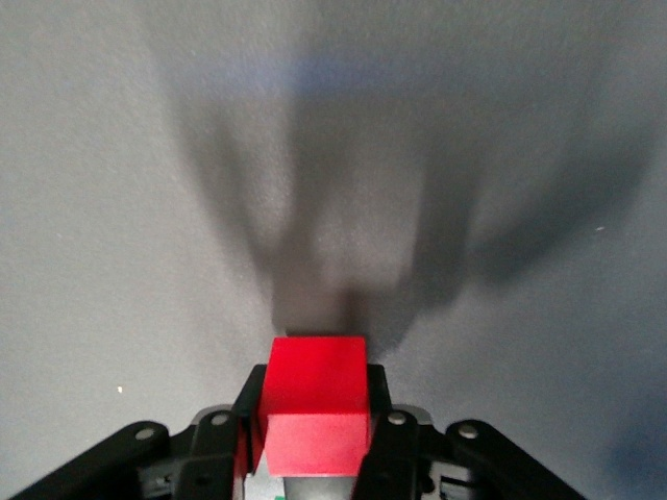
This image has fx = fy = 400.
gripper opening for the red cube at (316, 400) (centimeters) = 3.5
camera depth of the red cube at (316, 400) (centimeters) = 12.7
